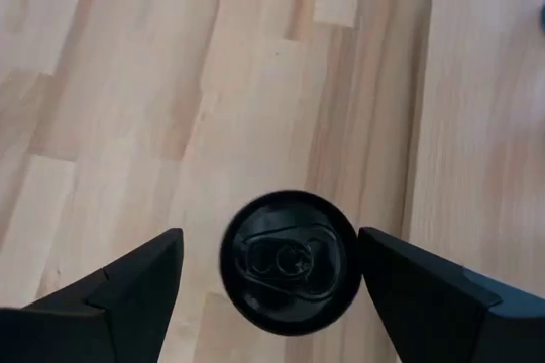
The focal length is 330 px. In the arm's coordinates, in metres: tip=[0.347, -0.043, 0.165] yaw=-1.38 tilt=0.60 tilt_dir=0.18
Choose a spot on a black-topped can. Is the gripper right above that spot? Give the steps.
Black-topped can: at (291, 259)
Going straight down, the gripper lands at: (272, 240)
Offset right in the image ≈ 0.007 m
Offset up in the image ≈ -0.006 m
Image right, in the arm's axes = (cos(yaw), sin(yaw)) = (cos(-1.38), sin(-1.38)) = (0.190, -0.982)
Image up, in the arm's axes = (-sin(yaw), cos(yaw)) = (0.982, 0.190)
Move = offset right × image right + offset up × image up = 0.007 × (0.190, -0.982) + (-0.006) × (0.982, 0.190) = (-0.005, -0.008) m
Target = tip + move = (0.347, -0.043) + (-0.005, -0.008) = (0.342, -0.051) m
Distance to move = √((-0.005)² + (-0.008)²) = 0.009 m
Lined up (within 0.02 m)? 0.009 < 0.02, so yes
